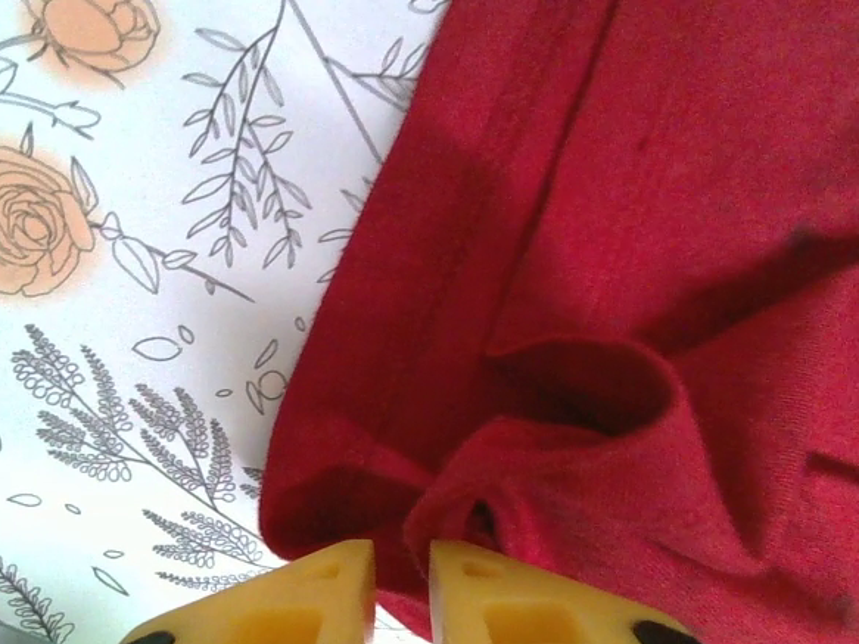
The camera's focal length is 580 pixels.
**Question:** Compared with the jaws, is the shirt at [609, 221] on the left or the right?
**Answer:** right

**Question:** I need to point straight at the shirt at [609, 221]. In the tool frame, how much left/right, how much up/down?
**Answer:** Right by 4.6 cm, then up by 4.3 cm

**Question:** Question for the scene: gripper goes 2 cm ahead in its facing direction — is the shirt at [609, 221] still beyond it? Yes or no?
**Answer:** Yes

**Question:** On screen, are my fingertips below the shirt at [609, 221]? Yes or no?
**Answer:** Yes

